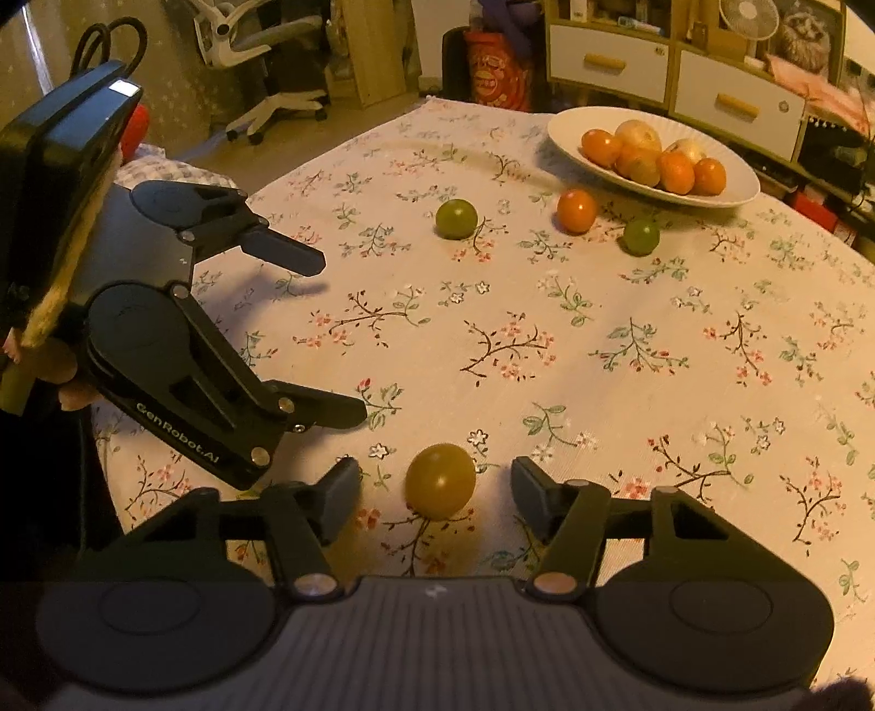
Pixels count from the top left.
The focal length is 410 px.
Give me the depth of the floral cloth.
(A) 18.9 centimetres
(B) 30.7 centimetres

(A)

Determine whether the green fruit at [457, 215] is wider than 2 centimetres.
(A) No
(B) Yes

(B)

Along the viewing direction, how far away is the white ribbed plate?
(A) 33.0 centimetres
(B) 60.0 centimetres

(A)

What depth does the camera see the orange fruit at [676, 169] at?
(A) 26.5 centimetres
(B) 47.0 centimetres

(A)

